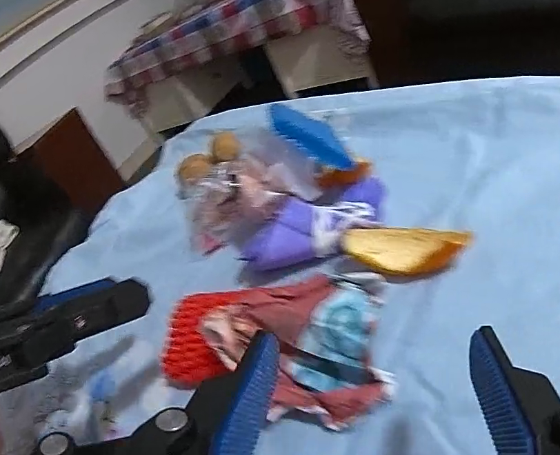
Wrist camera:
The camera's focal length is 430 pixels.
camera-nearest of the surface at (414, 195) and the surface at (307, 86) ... the surface at (414, 195)
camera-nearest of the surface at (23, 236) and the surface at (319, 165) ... the surface at (319, 165)
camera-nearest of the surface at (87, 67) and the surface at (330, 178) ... the surface at (330, 178)
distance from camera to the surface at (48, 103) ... 1707 millimeters
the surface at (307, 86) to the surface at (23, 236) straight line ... 1171 millimeters
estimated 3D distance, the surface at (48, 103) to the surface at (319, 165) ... 1904 millimeters
